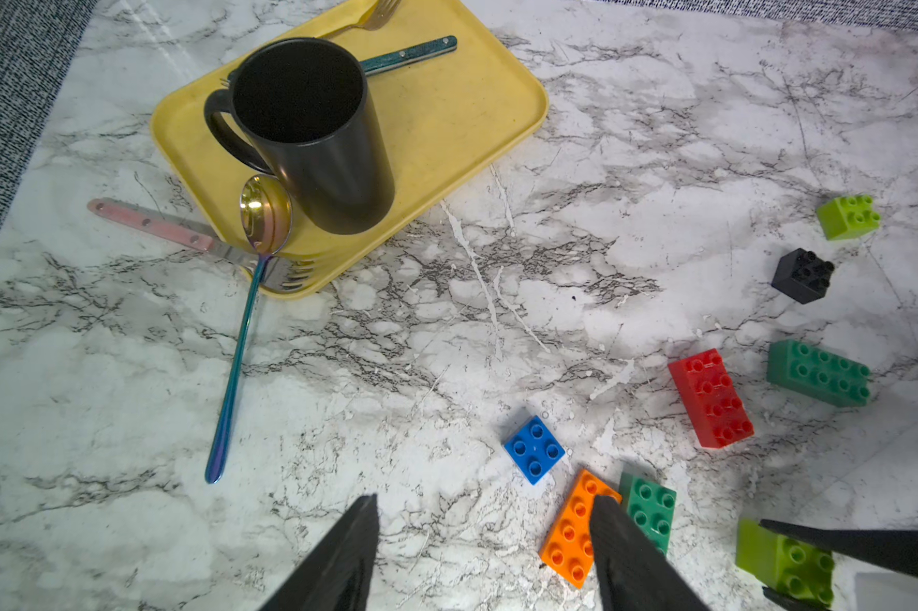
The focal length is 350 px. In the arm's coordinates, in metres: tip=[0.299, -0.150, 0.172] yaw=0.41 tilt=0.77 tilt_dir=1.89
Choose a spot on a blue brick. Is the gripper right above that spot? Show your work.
Blue brick: at (535, 451)
Where the gripper would land: (459, 460)
Offset right in the picture ≈ 0.051 m
Offset up in the picture ≈ 0.007 m
Picture right, in the arm's axes = (cos(yaw), sin(yaw)) = (cos(0.41), sin(0.41)) = (0.917, 0.399)
Picture up, in the arm's axes = (-sin(yaw), cos(yaw)) = (-0.399, 0.917)
Move = offset right * picture right + offset up * picture up = 0.051 * (0.917, 0.399) + 0.007 * (-0.399, 0.917) = (0.044, 0.027) m
Goal = tip + move = (0.299, -0.150) + (0.044, 0.027) = (0.343, -0.123) m
Length of the move = sqrt(0.044^2 + 0.027^2) = 0.052 m
Lined up (within 0.02 m)? 0.052 >= 0.02, so no
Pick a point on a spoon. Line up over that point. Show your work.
Spoon: at (266, 205)
Where the gripper would land: (459, 460)
Offset right in the picture ≈ -0.143 m
Offset up in the picture ≈ 0.166 m
Picture right, in the arm's axes = (cos(yaw), sin(yaw)) = (cos(0.41), sin(0.41)) = (0.917, 0.399)
Picture up, in the arm's axes = (-sin(yaw), cos(yaw)) = (-0.399, 0.917)
Move = offset right * picture right + offset up * picture up = -0.143 * (0.917, 0.399) + 0.166 * (-0.399, 0.917) = (-0.197, 0.095) m
Goal = tip + move = (0.299, -0.150) + (-0.197, 0.095) = (0.102, -0.055) m
Length of the move = sqrt((-0.197)^2 + 0.095^2) = 0.219 m
Lined up before moving (within 0.02 m)? 0.219 >= 0.02, so no
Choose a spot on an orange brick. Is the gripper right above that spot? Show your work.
Orange brick: at (566, 552)
Where the gripper would land: (459, 460)
Offset right in the picture ≈ 0.072 m
Offset up in the picture ≈ -0.053 m
Picture right, in the arm's axes = (cos(yaw), sin(yaw)) = (cos(0.41), sin(0.41)) = (0.917, 0.399)
Picture up, in the arm's axes = (-sin(yaw), cos(yaw)) = (-0.399, 0.917)
Move = offset right * picture right + offset up * picture up = 0.072 * (0.917, 0.399) + (-0.053) * (-0.399, 0.917) = (0.087, -0.020) m
Goal = tip + move = (0.299, -0.150) + (0.087, -0.020) = (0.386, -0.170) m
Length of the move = sqrt(0.087^2 + (-0.020)^2) = 0.089 m
Lined up (within 0.02 m)? 0.089 >= 0.02, so no
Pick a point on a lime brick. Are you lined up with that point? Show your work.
Lime brick: at (790, 565)
Where the gripper would land: (459, 460)
Offset right in the picture ≈ 0.194 m
Offset up in the picture ≈ -0.051 m
Picture right, in the arm's axes = (cos(yaw), sin(yaw)) = (cos(0.41), sin(0.41)) = (0.917, 0.399)
Picture up, in the arm's axes = (-sin(yaw), cos(yaw)) = (-0.399, 0.917)
Move = offset right * picture right + offset up * picture up = 0.194 * (0.917, 0.399) + (-0.051) * (-0.399, 0.917) = (0.198, 0.031) m
Goal = tip + move = (0.299, -0.150) + (0.198, 0.031) = (0.497, -0.119) m
Length of the move = sqrt(0.198^2 + 0.031^2) = 0.200 m
Lined up (within 0.02 m)? 0.200 >= 0.02, so no
